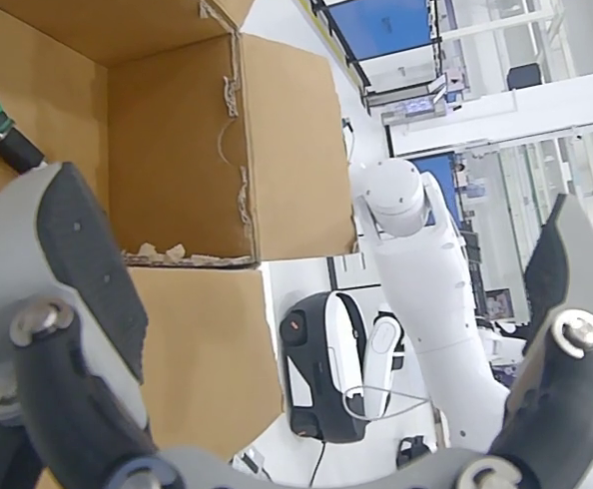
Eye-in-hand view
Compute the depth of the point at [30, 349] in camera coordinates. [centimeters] Looks like 7.8 centimeters.
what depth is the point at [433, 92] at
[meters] Its depth is about 5.640 meters.
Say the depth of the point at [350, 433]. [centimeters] 236.8 centimeters or so.
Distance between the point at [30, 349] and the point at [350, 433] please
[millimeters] Looks like 2469 millimeters.
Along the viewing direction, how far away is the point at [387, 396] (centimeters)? Maybe 245.8 centimeters.
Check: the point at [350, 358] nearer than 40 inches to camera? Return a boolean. False
